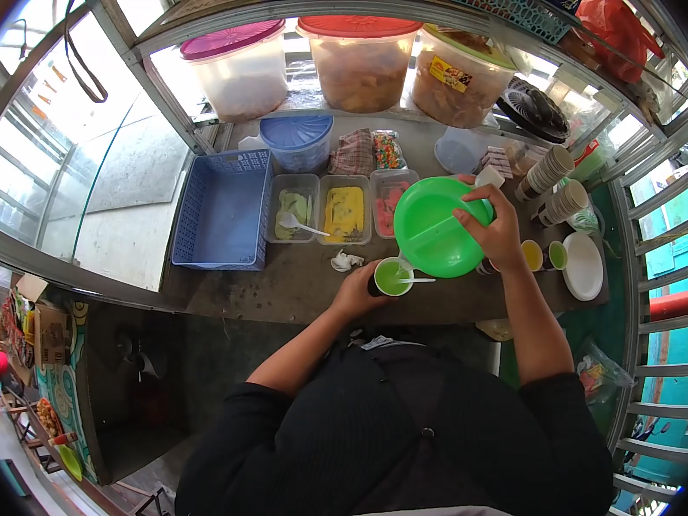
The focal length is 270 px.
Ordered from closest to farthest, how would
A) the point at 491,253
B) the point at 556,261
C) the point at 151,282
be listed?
the point at 491,253
the point at 151,282
the point at 556,261

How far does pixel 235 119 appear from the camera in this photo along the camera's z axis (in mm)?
466

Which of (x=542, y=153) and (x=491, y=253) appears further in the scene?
(x=542, y=153)

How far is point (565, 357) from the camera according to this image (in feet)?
0.893

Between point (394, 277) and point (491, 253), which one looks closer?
point (491, 253)

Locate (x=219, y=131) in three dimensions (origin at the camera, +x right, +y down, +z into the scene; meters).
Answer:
(-0.374, -0.376, 0.663)

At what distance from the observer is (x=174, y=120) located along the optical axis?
41.7 centimetres

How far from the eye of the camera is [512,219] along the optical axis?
303mm

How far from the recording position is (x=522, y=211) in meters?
0.675

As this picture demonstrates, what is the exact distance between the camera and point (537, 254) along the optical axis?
0.515 m

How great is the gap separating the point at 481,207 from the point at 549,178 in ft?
1.289

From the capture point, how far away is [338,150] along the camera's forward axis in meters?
0.660

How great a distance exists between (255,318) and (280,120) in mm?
443

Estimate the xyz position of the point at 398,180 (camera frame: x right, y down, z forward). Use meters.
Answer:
(0.138, -0.194, 0.637)

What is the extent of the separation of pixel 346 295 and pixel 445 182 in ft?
0.914

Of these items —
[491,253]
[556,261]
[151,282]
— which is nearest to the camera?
[491,253]

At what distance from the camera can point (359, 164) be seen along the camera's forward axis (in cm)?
63.7

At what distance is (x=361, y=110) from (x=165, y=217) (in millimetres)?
496

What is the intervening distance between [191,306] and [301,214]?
35.5cm

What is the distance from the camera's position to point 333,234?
61.3 centimetres

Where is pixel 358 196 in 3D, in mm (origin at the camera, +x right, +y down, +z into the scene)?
(34, -150, 634)

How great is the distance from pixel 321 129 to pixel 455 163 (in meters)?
0.379
